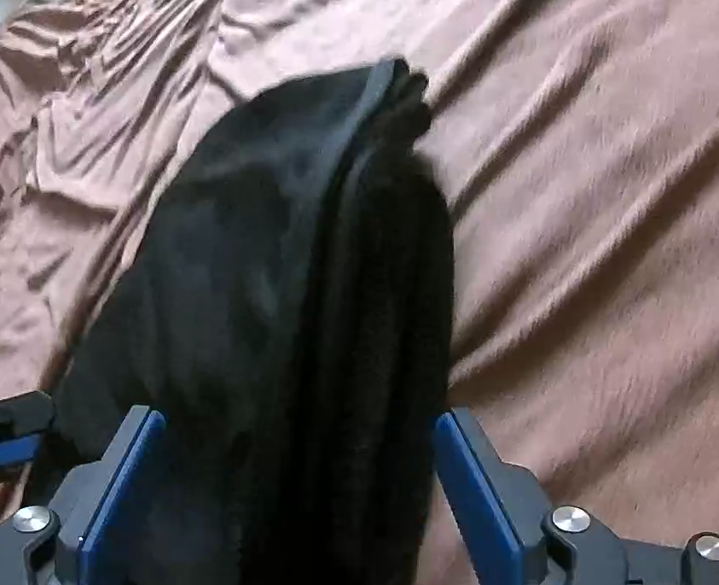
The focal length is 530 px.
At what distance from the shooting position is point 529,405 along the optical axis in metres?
0.158

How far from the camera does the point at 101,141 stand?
0.491 metres

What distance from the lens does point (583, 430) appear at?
145 millimetres

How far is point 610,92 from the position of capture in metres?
0.182

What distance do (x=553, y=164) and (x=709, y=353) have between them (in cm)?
8.8

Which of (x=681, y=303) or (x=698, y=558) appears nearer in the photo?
(x=698, y=558)

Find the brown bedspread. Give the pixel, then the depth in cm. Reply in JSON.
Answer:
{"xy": [689, 134], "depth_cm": 15.6}

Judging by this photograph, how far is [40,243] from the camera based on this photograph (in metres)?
0.484

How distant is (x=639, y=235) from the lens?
0.507 ft

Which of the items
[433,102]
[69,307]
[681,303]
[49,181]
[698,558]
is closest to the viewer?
[698,558]

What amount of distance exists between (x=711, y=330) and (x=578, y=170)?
7.3cm

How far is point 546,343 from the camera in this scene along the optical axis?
163 mm

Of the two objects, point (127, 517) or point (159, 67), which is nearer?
point (127, 517)

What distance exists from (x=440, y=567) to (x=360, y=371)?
0.064m

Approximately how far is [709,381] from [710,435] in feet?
0.051

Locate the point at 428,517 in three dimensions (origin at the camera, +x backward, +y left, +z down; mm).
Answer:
(-155, -22, 68)

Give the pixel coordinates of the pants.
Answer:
(298, 302)

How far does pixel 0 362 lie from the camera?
0.403 m

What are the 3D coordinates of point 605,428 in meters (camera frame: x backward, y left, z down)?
(-0.141, -0.071, 0.038)
